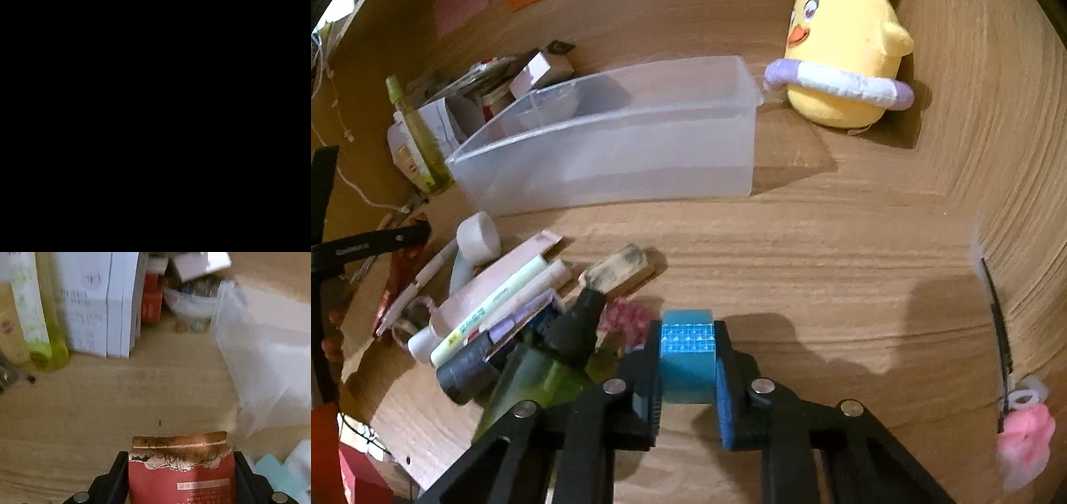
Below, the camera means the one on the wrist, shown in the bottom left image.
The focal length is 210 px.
Q1. Has the spot at pixel 263,487 got more than 100 millimetres of space between it and the camera?
A1. no

Q2. Judging by depth only, is the spot at pixel 3,433 nearer to the viewer than the bowl at 192,301?
A2. yes

Q3. Can you tell how far the yellow-green bottle at 36,294 is from the camera? A rough figure will do.
A3. 159 millimetres.

